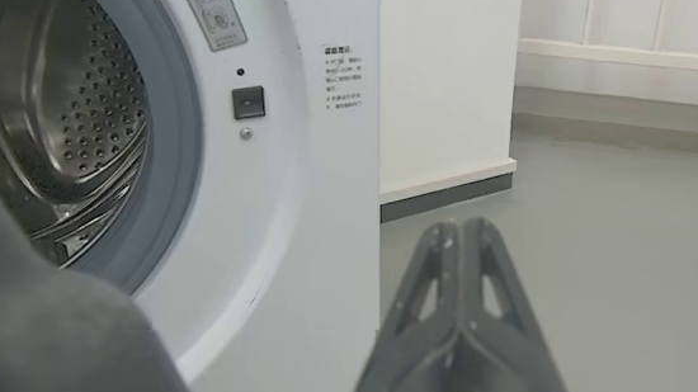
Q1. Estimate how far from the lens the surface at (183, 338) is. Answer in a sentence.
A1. Seen from the camera, the surface at (183, 338) lies at a depth of 508 mm.

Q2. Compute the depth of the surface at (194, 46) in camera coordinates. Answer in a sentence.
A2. The distance between the lens and the surface at (194, 46) is 435 mm.

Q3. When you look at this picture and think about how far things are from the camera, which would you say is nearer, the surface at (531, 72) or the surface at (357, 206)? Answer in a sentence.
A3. Between the surface at (531, 72) and the surface at (357, 206), the one closer to the camera is the surface at (357, 206).

